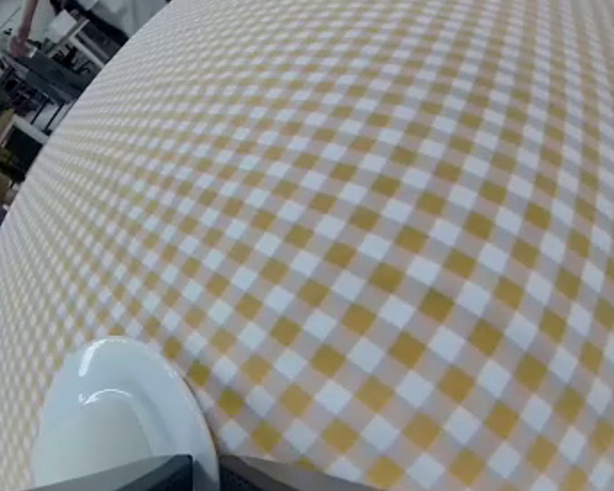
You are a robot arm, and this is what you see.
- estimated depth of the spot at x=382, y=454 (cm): 8.6
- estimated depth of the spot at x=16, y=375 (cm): 13.3
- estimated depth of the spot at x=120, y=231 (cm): 17.0
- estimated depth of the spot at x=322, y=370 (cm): 10.4
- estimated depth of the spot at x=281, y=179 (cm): 15.4
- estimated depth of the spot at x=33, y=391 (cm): 12.2
